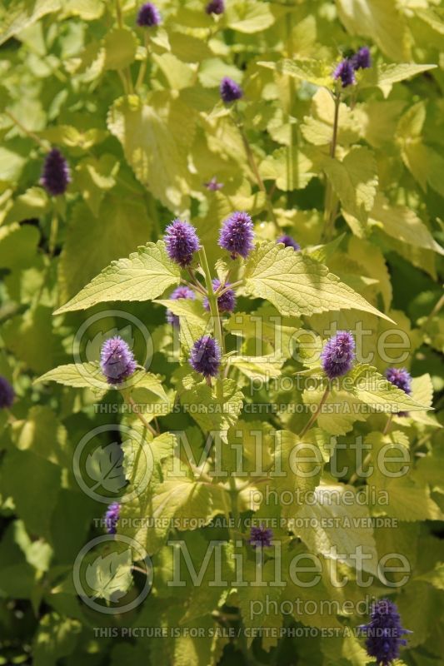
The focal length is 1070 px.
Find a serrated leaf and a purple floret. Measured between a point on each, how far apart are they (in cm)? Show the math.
Serrated leaf: pixel (298, 284), depth ≈ 59.9 cm
Purple floret: pixel (338, 355), depth ≈ 60.6 cm
Offset across the image ≈ 4.6 cm
Depth offset = 60.6 - 59.9 = 0.7 cm
Total distance = sqrt(offset across the image^2 + depth offset^2) = sqrt(4.6^2 + 0.7^2) = 4.7 cm
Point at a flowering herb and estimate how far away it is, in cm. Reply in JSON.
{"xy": [117, 360], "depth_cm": 61.9}
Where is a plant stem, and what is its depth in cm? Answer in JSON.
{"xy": [329, 189], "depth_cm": 82.1}
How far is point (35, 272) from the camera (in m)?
0.946
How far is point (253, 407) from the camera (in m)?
0.784
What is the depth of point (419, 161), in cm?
86.2
